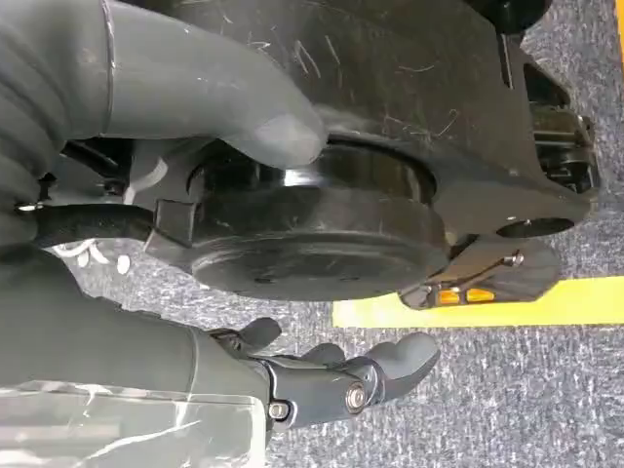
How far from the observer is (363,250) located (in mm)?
142

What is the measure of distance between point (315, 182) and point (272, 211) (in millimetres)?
17

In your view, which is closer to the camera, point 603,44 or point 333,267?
point 333,267

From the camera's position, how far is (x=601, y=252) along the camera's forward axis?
45.1 cm

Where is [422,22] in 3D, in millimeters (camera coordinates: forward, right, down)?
(170, 45, -86)

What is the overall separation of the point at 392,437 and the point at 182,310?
540 millimetres

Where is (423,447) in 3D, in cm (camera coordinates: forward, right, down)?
(52.6, 14.2, 27.0)

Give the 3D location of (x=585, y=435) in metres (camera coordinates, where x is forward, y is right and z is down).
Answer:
(0.430, 0.288, 0.212)

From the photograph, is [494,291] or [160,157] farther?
[494,291]

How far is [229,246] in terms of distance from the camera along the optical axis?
0.14 metres

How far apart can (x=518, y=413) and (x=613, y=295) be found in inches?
6.62

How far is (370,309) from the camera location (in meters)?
0.61

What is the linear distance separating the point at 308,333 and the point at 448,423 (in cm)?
24.7

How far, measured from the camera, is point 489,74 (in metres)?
0.19

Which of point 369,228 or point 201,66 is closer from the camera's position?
point 201,66

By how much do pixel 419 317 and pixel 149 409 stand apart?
0.52m

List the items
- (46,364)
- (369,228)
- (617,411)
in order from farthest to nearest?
(617,411) → (369,228) → (46,364)

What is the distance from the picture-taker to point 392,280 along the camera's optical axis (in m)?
0.17

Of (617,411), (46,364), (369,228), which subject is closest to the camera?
(46,364)

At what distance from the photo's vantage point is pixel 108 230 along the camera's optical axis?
150 mm

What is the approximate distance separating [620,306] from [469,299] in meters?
0.16

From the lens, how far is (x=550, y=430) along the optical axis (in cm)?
44.9

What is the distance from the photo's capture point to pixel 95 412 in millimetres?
72
